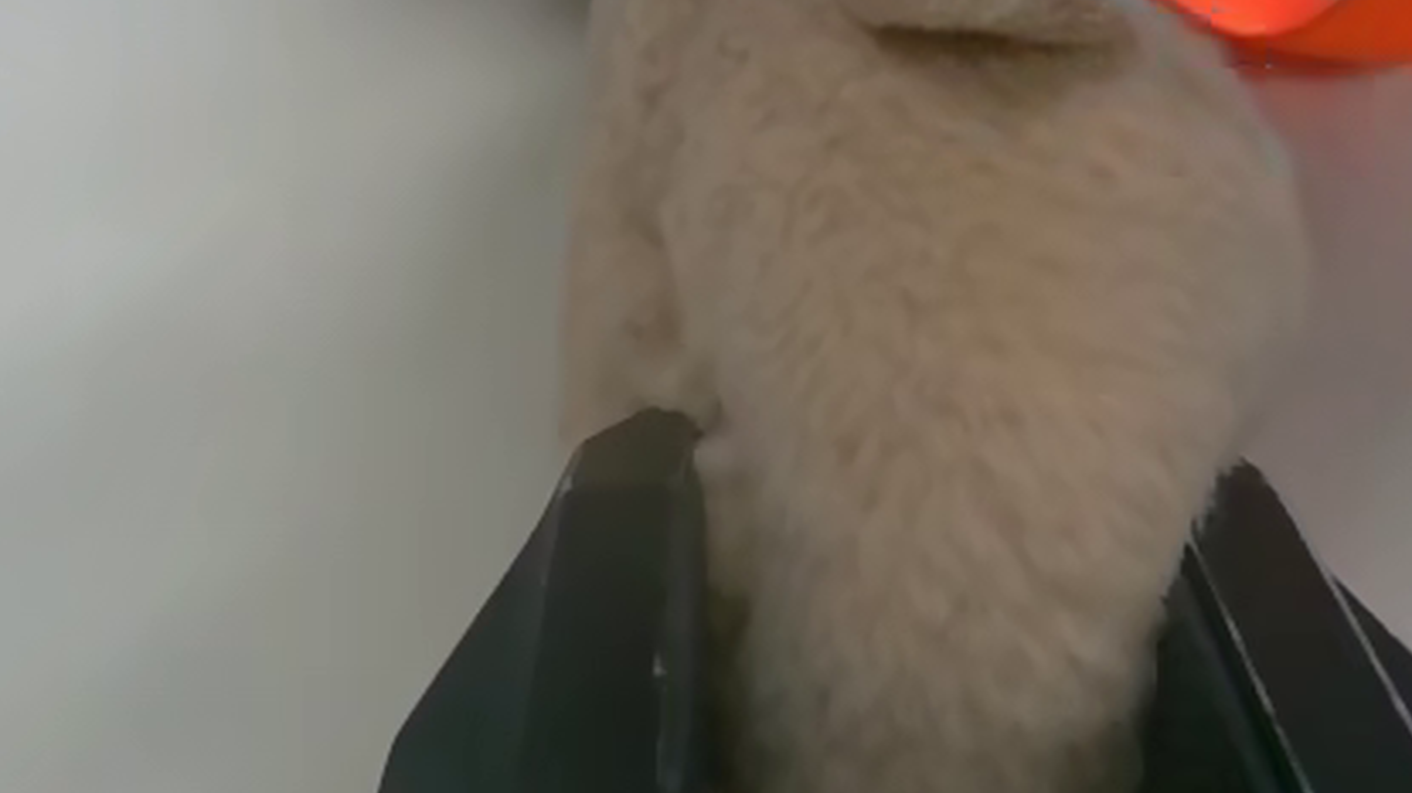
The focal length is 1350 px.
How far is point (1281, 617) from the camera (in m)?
0.07
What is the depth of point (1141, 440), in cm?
7.1
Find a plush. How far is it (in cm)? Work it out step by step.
Location: (937, 219)
Edge pixels: (709, 513), (1304, 287)
Span in the image = sqrt((1304 - 709)^2 + (513 - 287)^2) = 636 px
Actual span ≈ 4.0 cm
Distance from the camera = focal length * actual span / span in the image = 1350 * 4.0 / 636 = 8.5 cm
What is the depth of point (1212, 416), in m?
0.07
